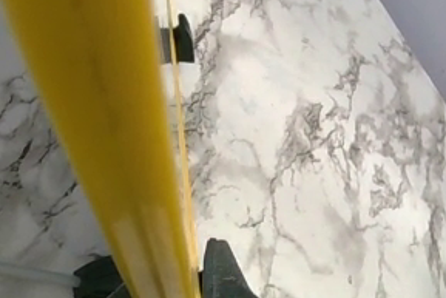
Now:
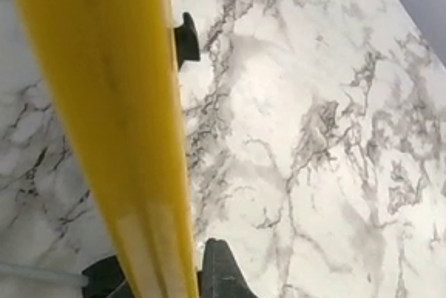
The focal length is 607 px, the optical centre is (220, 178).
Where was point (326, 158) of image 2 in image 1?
[309, 159]
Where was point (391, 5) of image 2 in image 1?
[376, 10]
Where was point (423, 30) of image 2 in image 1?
[406, 36]
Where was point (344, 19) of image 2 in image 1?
[330, 22]
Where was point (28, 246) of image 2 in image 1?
[11, 239]
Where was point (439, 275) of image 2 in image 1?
[417, 279]
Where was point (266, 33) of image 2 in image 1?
[252, 33]
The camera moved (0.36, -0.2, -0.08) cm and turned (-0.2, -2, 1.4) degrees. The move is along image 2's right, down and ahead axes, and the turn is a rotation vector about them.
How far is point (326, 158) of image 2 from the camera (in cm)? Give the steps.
Same point in image 1: (309, 159)
Lens distortion: small
With the camera's turn undone = (309, 159) rotated by (0.2, 2, -1.4) degrees = (330, 154)
Disparity in x = 330 - 326 = 4 px, too small to triangulate
Estimated depth ≈ 45.4 cm
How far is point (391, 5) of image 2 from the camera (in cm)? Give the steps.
Same point in image 1: (376, 10)
Lens distortion: small
With the camera's turn undone = (376, 10) rotated by (0.2, 2, -1.4) degrees = (395, 2)
Disparity in x = 395 - 391 = 4 px, too small to triangulate
Estimated depth ≈ 69.9 cm
